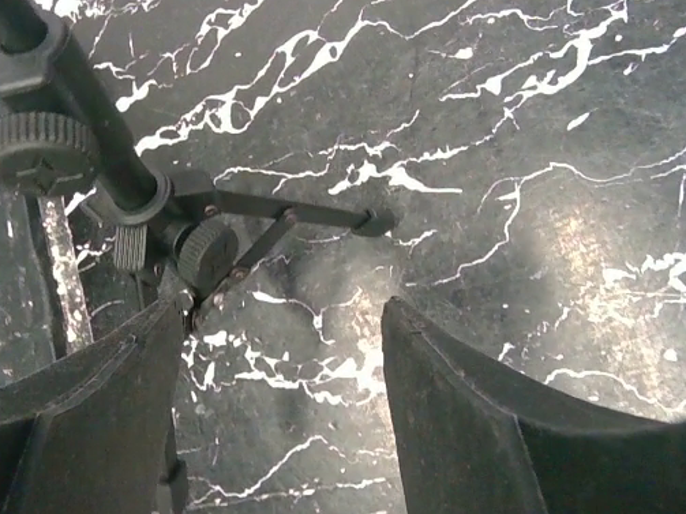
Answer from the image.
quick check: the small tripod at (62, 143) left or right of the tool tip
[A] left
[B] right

A

